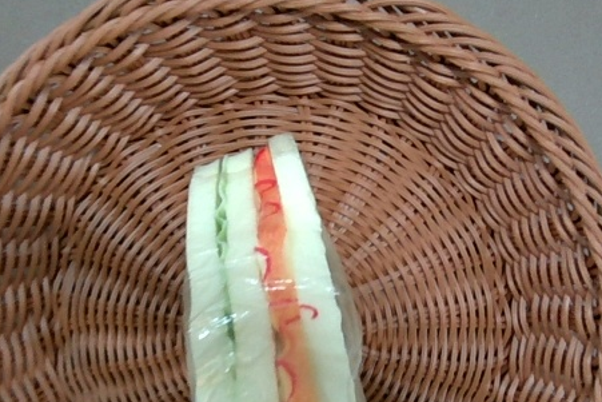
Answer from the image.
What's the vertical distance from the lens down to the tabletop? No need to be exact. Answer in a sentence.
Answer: It's 0.26 metres up.
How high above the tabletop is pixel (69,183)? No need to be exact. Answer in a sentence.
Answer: It's 0.02 metres up.
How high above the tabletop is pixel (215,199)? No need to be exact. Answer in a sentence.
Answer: Its height is 0.06 metres.
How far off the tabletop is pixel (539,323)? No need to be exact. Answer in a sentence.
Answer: Its height is 0.03 metres.
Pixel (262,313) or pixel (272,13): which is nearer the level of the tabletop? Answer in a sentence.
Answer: Pixel (272,13) is lower.
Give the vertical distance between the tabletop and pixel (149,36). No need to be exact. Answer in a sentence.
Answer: It's 0.05 metres up.
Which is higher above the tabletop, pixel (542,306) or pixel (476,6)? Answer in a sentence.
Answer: It's pixel (542,306).
